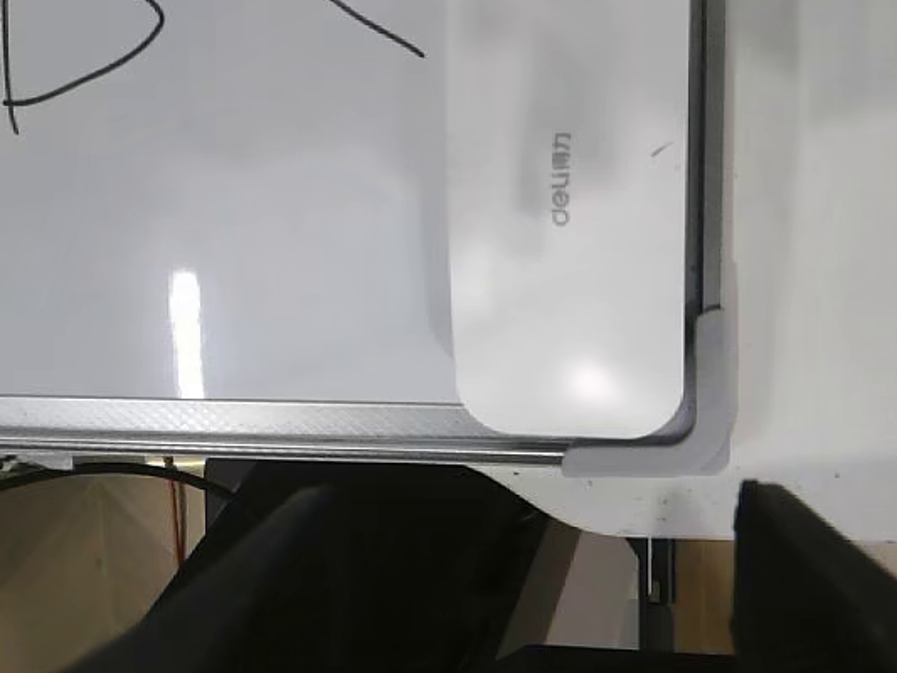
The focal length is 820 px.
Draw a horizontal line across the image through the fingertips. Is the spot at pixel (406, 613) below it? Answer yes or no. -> yes
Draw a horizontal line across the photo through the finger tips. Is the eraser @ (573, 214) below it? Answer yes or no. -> no
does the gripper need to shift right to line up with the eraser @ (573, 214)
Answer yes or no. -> yes
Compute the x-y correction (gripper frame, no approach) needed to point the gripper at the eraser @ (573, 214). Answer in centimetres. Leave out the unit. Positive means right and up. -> (1.2, 2.2)
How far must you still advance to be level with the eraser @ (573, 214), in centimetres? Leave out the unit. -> 10.6
